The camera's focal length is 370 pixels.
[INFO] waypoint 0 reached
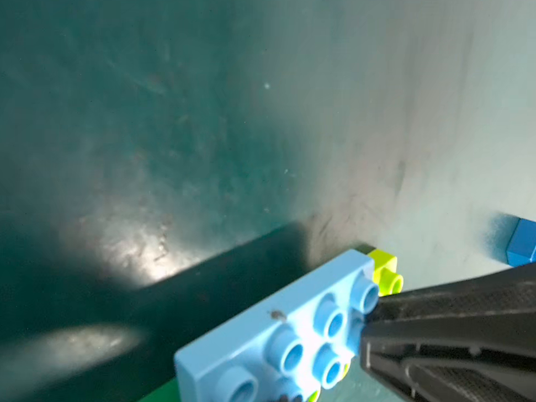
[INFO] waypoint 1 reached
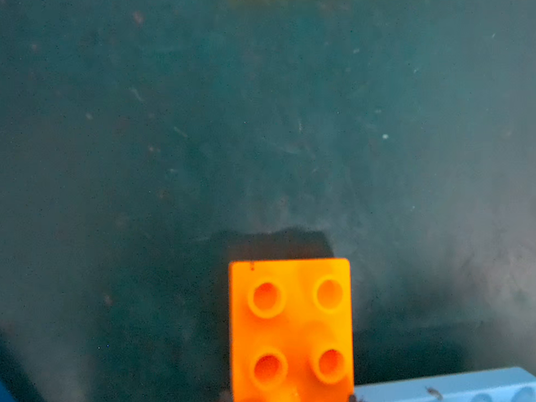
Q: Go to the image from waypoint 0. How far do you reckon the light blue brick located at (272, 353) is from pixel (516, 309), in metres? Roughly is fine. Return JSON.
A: {"answer_m": 0.07}
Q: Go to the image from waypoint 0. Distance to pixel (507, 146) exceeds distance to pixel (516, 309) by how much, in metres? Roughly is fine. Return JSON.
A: {"answer_m": 0.13}
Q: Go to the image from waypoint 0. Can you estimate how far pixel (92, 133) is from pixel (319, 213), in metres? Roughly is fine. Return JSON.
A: {"answer_m": 0.07}
